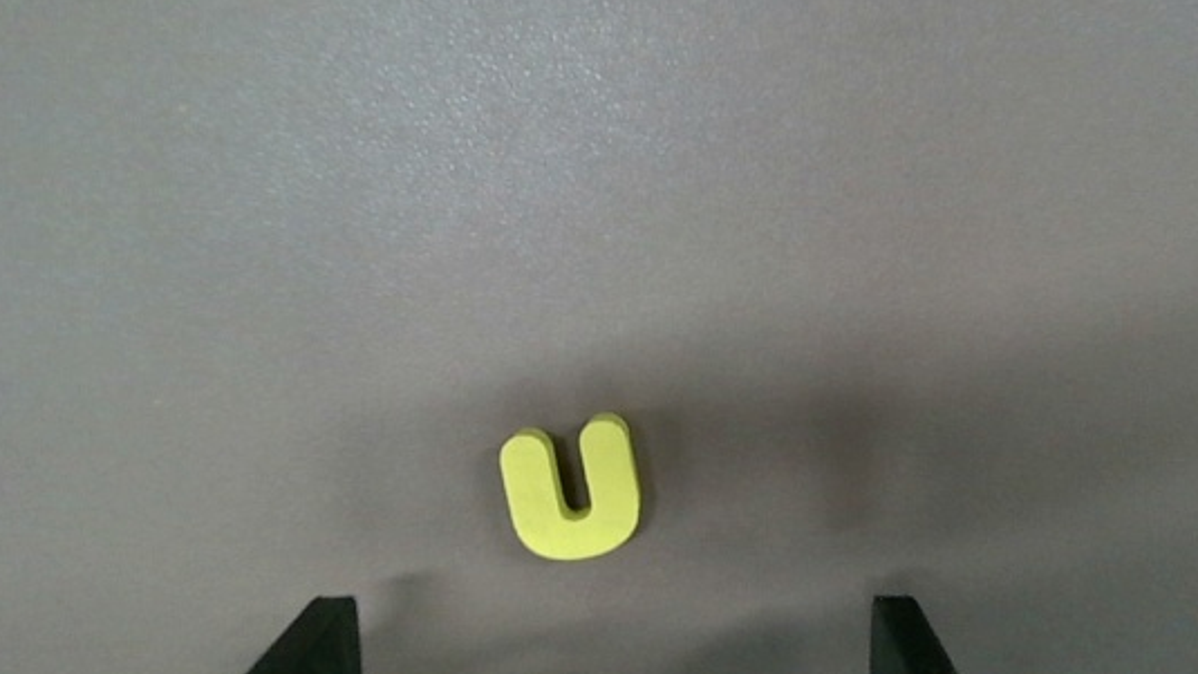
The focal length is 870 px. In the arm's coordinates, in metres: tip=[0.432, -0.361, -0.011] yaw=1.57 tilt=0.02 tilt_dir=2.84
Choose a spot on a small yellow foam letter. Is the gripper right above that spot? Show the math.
Small yellow foam letter: at (563, 534)
Going straight down, the gripper lands at: (617, 615)
Offset right in the image ≈ -0.009 m
Offset up in the image ≈ 0.019 m
Image right, in the arm's axes = (cos(yaw), sin(yaw)) = (cos(1.57), sin(1.57)) = (0.001, 1.000)
Image up, in the arm's axes = (-sin(yaw), cos(yaw)) = (-1.000, 0.001)
Move = offset right * image right + offset up * image up = -0.009 * (0.001, 1.000) + 0.019 * (-1.000, 0.001) = (-0.019, -0.009) m
Goal = tip + move = (0.432, -0.361) + (-0.019, -0.009) = (0.413, -0.370) m
Distance to move = sqrt((-0.019)^2 + (-0.009)^2) = 0.021 m
Lined up (within 0.02 m)? 0.021 >= 0.02, so no
